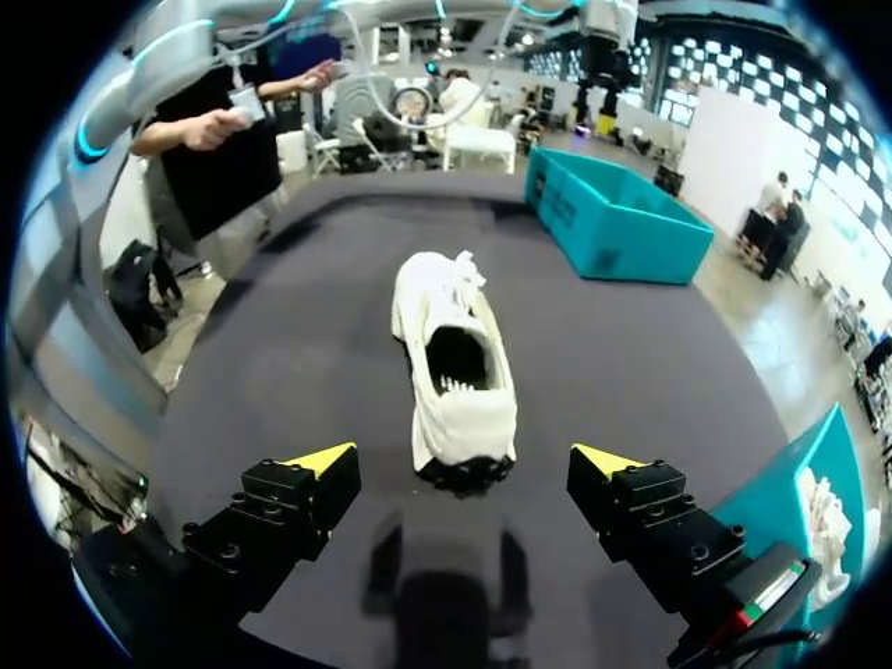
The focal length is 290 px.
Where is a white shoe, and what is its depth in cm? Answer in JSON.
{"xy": [466, 403], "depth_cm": 17.3}
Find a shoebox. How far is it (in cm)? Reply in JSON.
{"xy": [620, 229], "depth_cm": 38.7}
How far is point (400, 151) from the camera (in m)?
2.245
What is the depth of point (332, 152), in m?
2.705
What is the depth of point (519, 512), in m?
0.226
